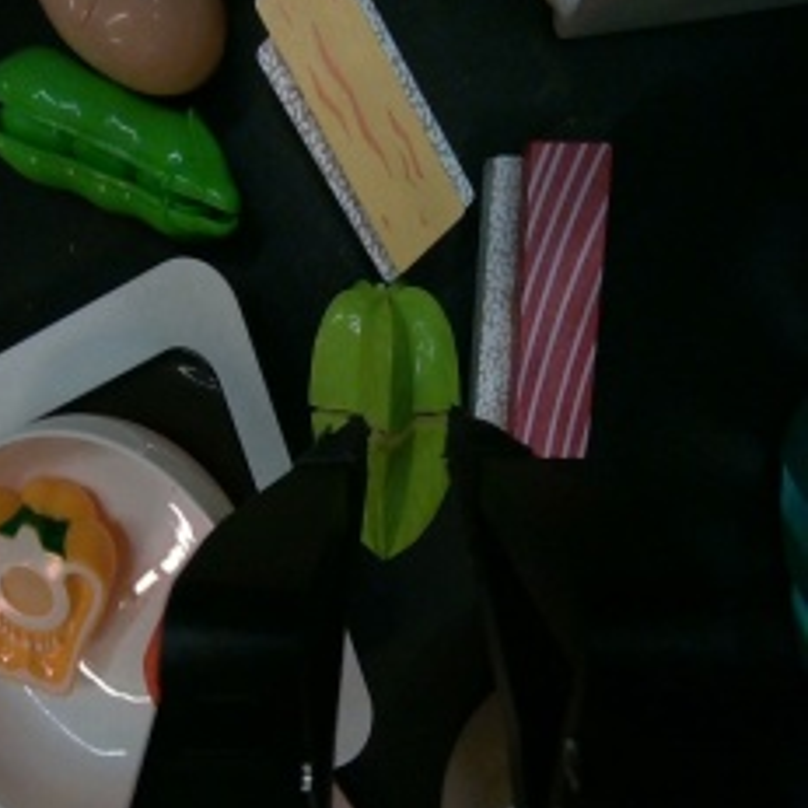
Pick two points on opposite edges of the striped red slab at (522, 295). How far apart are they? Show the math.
Real size ≈ 3.8 cm
Edge pixels: (478, 292), (597, 302)
Apparent size = sqrt((597 - 478)^2 + (302 - 292)^2) = 119 px
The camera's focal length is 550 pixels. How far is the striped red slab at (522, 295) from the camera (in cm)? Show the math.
Distance = focal length * real size / apparent size = 550 * 3.8 / 119 = 17.6 cm
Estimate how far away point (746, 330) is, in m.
0.20
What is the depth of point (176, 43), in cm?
16.8
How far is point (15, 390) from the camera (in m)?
0.18
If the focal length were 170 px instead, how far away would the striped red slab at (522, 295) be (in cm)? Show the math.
Distance = focal length * real size / apparent size = 170 * 3.8 / 119 = 5.4 cm
